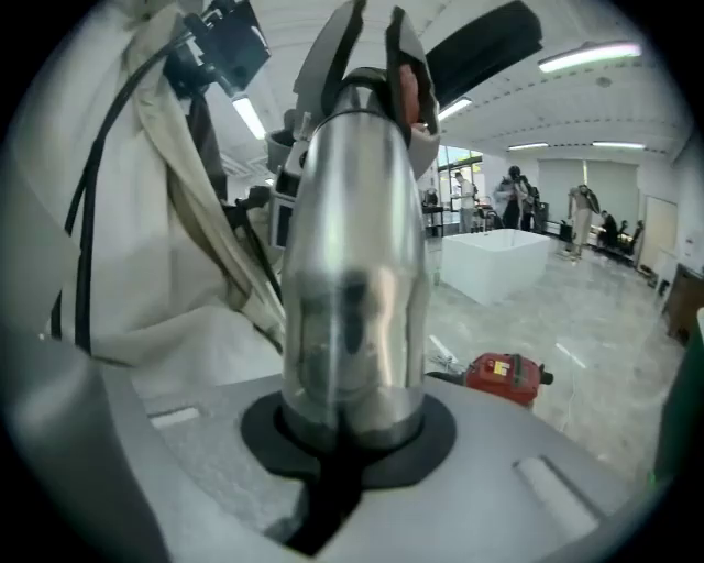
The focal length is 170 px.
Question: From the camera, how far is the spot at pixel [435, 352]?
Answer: I'd say 42.6 inches.

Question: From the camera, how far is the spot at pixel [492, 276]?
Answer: I'd say 50.9 inches.

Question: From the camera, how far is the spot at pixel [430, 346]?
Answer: I'd say 44.9 inches.

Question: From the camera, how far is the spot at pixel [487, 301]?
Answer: I'd say 54.8 inches.

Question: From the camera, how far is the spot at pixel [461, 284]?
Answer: I'd say 66.0 inches.

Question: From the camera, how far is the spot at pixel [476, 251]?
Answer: I'd say 54.2 inches.

